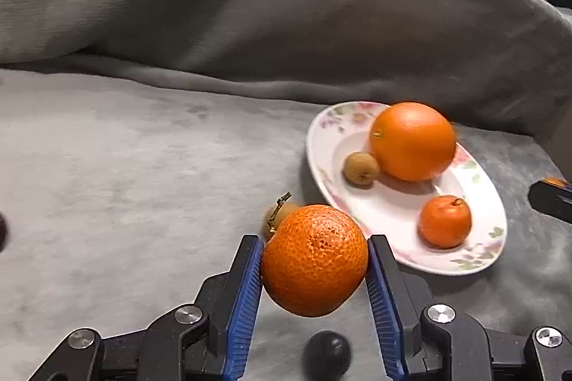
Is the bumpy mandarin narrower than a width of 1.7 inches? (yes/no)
yes
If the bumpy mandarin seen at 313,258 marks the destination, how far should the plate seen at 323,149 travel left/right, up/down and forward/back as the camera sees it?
left: 0.3 inches, down: 1.3 inches and back: 6.8 inches
